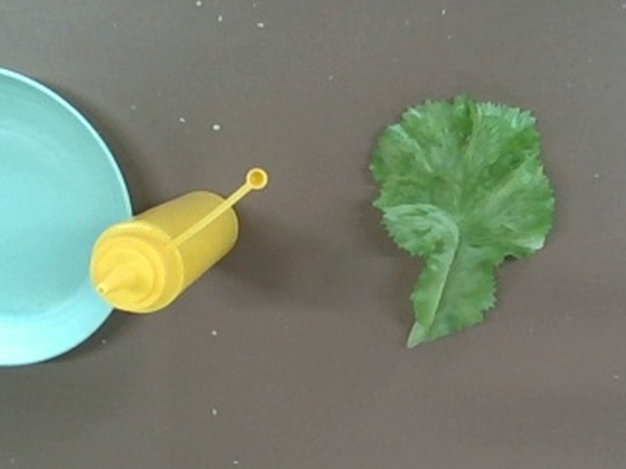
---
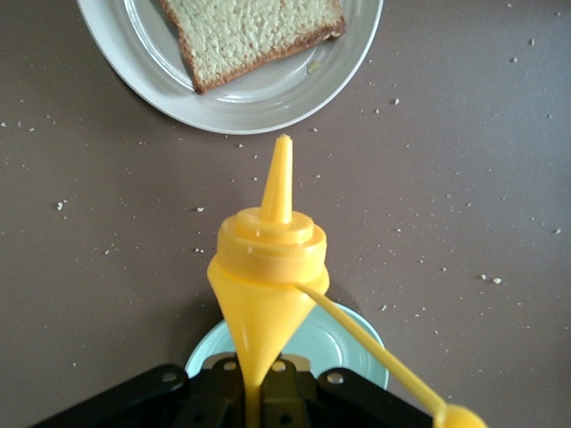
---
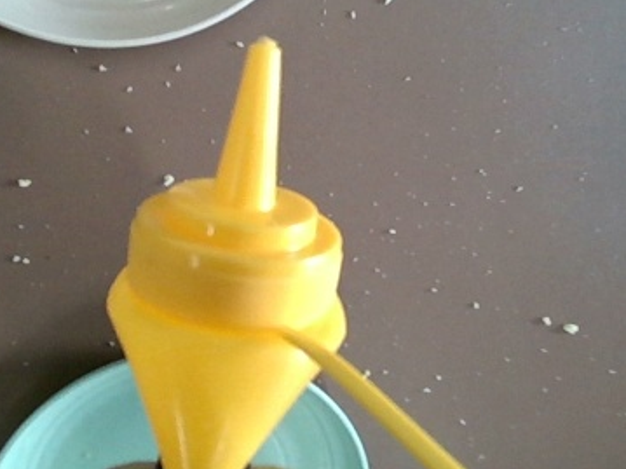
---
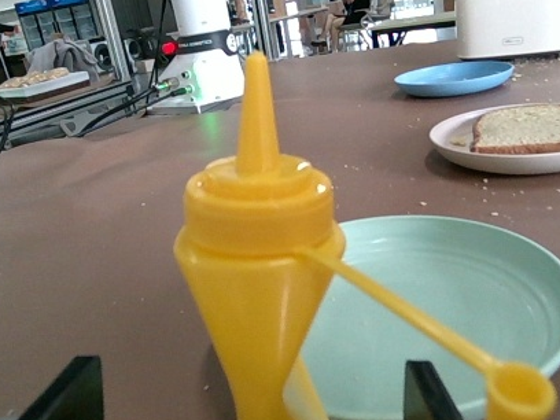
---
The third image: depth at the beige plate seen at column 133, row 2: 265 millimeters.
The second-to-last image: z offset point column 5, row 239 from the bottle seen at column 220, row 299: 177 millimeters.
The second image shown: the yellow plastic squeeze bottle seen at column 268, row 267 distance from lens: 115 millimeters.
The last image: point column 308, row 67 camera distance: 1466 millimeters.
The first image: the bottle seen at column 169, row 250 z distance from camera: 378 millimeters.
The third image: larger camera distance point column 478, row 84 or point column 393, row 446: Point column 393, row 446.
